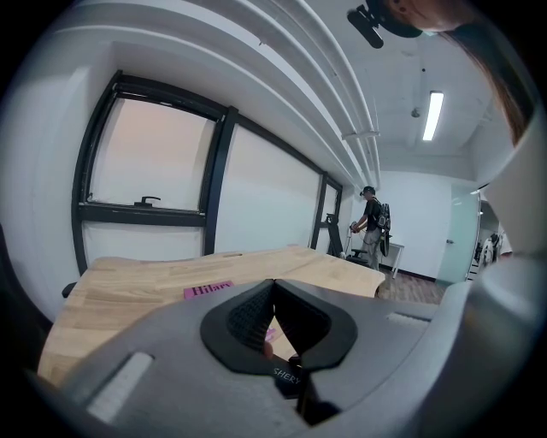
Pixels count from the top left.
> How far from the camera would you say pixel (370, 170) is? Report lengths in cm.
214.4 cm
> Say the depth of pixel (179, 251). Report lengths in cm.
83.3 cm
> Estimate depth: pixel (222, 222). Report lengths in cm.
103.6 cm
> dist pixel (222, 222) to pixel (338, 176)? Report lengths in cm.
213.1 cm
